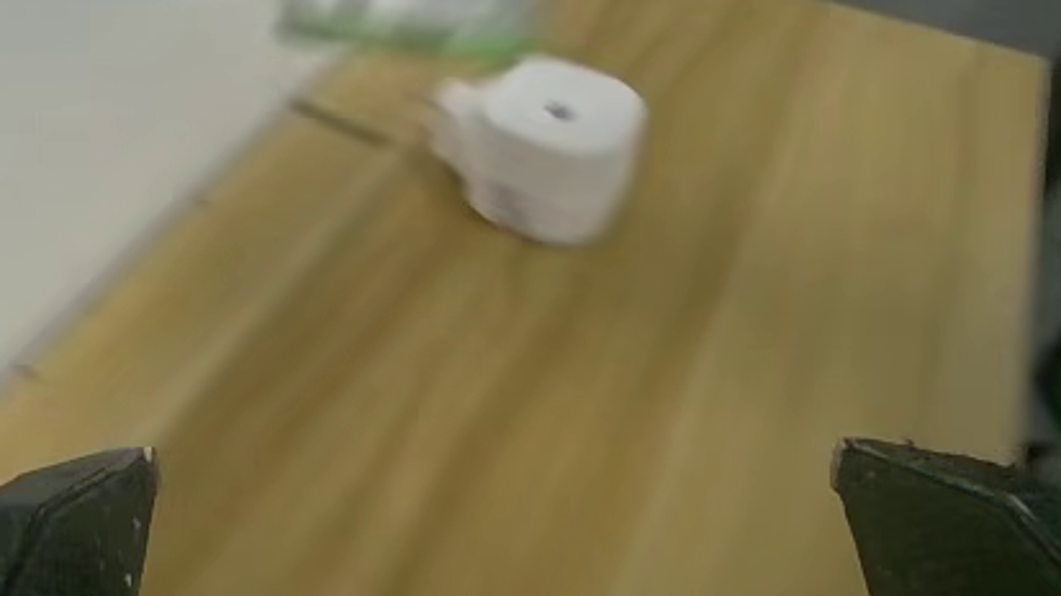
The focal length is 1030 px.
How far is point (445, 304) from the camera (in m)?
0.380
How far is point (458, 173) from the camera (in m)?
0.428
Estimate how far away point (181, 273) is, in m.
0.386
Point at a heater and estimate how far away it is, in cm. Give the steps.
Pixel: (540, 145)
Endpoints: (435, 112), (632, 178)
Size in pixels = sqrt((632 - 435)**2 + (178 - 112)**2) = 208 px
True size ~ 8.3 cm
Distance = focal length * true size / size in pixels = 1030 * 8.3 / 208 = 41.1 cm
